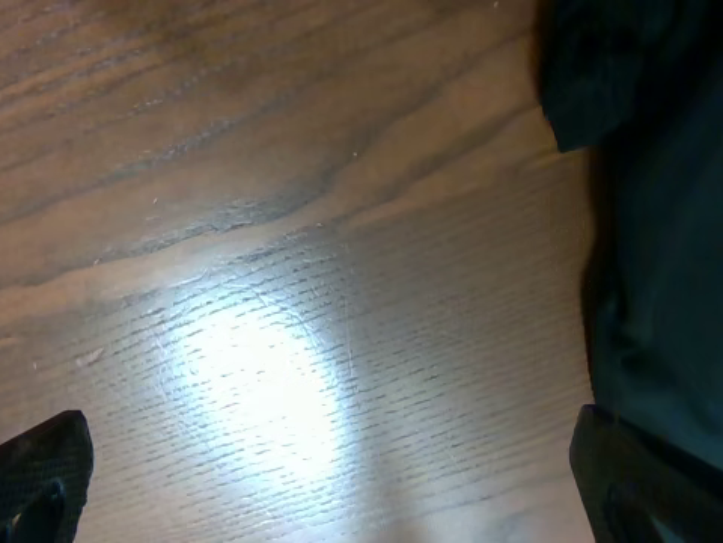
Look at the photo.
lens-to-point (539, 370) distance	23.1 cm
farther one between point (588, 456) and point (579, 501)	point (579, 501)
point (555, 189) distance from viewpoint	20.0 cm
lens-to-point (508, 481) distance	25.4 cm
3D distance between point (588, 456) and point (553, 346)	14.3 cm
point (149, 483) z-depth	22.4 cm
